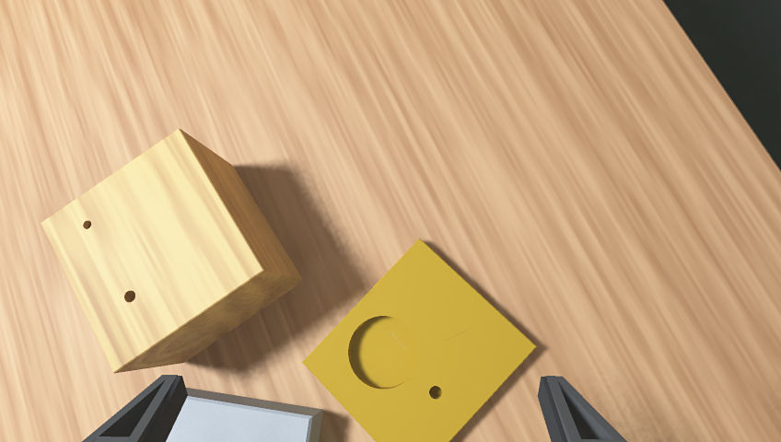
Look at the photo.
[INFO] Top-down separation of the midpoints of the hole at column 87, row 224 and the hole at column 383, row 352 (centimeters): 14.7
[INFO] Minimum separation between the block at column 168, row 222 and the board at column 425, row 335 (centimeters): 3.2
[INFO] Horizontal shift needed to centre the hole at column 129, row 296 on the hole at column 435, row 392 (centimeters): 14.2
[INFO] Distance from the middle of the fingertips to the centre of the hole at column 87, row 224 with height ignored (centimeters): 16.1
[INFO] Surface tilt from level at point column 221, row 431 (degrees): 0
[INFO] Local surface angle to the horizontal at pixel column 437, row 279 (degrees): 0
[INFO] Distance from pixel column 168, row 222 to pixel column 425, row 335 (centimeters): 13.6
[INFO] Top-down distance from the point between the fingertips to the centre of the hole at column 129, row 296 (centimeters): 12.7
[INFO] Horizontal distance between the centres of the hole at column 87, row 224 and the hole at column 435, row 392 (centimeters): 17.9
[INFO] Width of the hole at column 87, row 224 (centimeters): 0.4
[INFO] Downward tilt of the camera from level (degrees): 77
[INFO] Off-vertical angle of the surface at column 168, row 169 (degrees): 90
